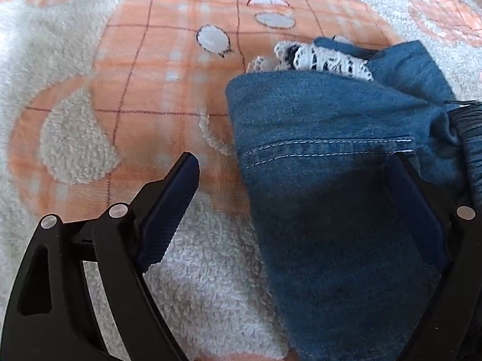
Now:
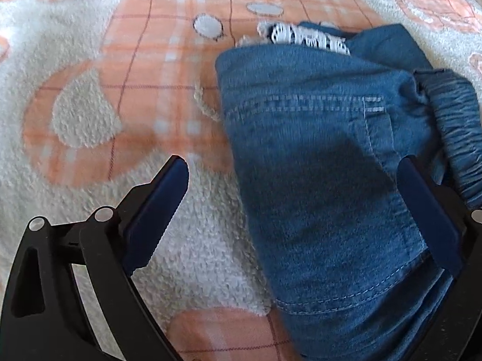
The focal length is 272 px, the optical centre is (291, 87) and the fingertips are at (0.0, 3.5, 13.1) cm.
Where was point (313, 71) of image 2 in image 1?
[340, 105]
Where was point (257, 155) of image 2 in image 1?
[283, 210]
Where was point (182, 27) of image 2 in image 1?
[184, 40]
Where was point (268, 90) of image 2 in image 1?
[294, 132]
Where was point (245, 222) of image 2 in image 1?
[261, 269]
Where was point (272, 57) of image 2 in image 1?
[295, 88]
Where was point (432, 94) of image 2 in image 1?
[464, 135]
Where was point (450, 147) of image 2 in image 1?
[478, 195]
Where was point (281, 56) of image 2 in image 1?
[306, 87]
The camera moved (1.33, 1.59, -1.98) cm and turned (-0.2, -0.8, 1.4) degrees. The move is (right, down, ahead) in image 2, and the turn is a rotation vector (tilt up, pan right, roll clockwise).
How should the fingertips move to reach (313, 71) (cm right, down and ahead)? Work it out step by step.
Same point in image 1: (340, 105)
Lens distortion: small
With the camera's turn undone = (340, 105) rotated by (0.2, 0.8, -1.4) degrees = (344, 103)
Shift in y = 103 - 71 = 32 px
Pixels from centre = 103 - 87 = 16 px
Depth = (focal length * move down - pixels from centre * move ahead) / shift = (272 * 1.59 - 16 * (-1.98)) / 32 = (432.48 - (-31.68)) / 32 = 464.16 / 32 = 14.5 cm
Right of the camera = (x - centre x) * depth / focal length = (313 - 291) * 14.5 / 272 = 1.2 cm
Down from the camera = (y - centre y) * depth / focal length = (71 - 87) * 14.5 / 272 = -0.9 cm
From the fingertips = (right, down, depth) - fingertips = (1.2, -0.9, 14.5) - (0.0, 3.5, 13.1) = (1.2, -4.4, 1.4) cm
Would the fingertips close on that exact spot? no
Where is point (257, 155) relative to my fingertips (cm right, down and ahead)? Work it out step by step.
Same point in image 1: (283, 210)
Lens distortion: too large to triangulate
Depth: about 11.6 cm
Right of the camera = (x - centre x) * depth / focal length = (257 - 291) * 11.6 / 272 = -1.4 cm
Down from the camera = (y - centre y) * depth / focal length = (155 - 87) * 11.6 / 272 = 2.9 cm
From the fingertips = (right, down, depth) - fingertips = (-1.4, 2.9, 11.6) - (0.0, 3.5, 13.1) = (-1.4, -0.6, -1.5) cm
Would the fingertips close on that exact spot? yes
